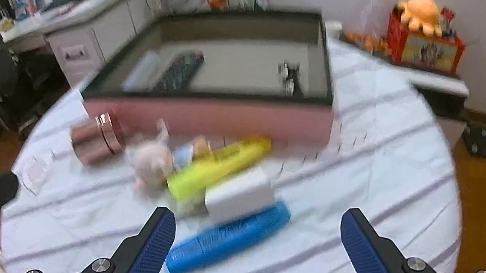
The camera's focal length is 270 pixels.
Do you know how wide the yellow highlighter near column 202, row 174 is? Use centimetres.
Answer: 2.4 cm
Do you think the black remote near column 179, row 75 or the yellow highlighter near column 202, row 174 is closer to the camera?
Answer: the yellow highlighter
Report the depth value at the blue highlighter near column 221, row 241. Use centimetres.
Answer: 18.1 cm
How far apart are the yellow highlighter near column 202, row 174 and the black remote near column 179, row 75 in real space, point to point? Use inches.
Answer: 6.7 in
